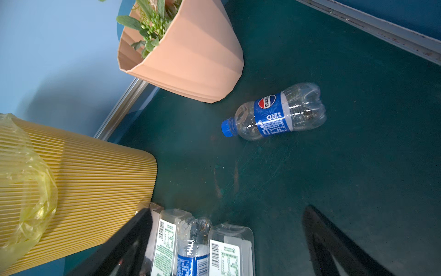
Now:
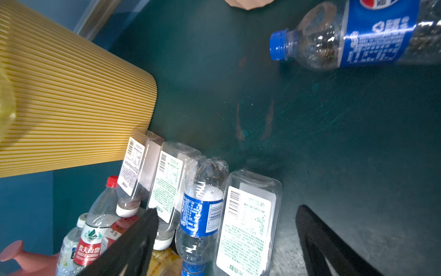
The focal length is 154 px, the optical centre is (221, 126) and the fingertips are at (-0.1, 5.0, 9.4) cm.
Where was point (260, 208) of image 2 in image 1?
[233, 255]
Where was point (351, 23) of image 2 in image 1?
[256, 116]
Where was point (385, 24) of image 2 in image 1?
[271, 116]
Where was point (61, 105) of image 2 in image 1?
[85, 196]
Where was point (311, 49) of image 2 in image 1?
[244, 130]
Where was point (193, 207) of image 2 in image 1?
[184, 265]
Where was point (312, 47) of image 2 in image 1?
[244, 129]
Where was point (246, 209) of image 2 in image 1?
[224, 258]
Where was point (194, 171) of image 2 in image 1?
[184, 232]
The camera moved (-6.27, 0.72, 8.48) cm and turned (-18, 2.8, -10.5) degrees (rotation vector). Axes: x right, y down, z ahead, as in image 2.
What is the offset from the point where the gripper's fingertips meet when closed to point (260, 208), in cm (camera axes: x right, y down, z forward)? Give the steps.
Match in image 1: (233, 255)
Lens distortion: small
Corrected for the turn = (233, 255) rotated by (18, -2.8, 10.5) degrees = (208, 188)
Shift in x = 208 - 260 = -52 px
Pixels from centre = 208 - 221 = -13 px
Depth = (focal length · move right - pixels from centre · move ahead) / shift = (154 · (-6.27) - (-13) · 8.48) / (-52) = (-965.58 - (-110.24)) / (-52) = -855.34 / (-52) = 16.4 cm
Right of the camera ≈ 4.2 cm
Down from the camera ≈ 8.2 cm
Offset = (right, down, depth) - fingertips = (4.2, 8.2, 16.4) - (-0.1, 5.0, 9.4) = (4.3, 3.2, 7.0) cm
Would the fingertips close on that exact spot? no
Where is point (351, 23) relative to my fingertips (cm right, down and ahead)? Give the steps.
Match in image 1: (256, 116)
Lens distortion: small
Corrected for the turn = (256, 116) rotated by (18, -2.8, 10.5) degrees = (256, 72)
Shift in x = 256 - 351 = -95 px
Pixels from centre = 256 - 221 = 35 px
Depth = (focal length · move right - pixels from centre · move ahead) / shift = (154 · (-6.27) - 35 · 8.48) / (-95) = (-965.58 - 296.8) / (-95) = -1262.38 / (-95) = 13.3 cm
Right of the camera ≈ 11.2 cm
Down from the camera ≈ -8.3 cm
Offset = (right, down, depth) - fingertips = (11.2, -8.3, 13.3) - (-0.1, 5.0, 9.4) = (11.3, -13.3, 3.9) cm
Would the fingertips close on that exact spot? no
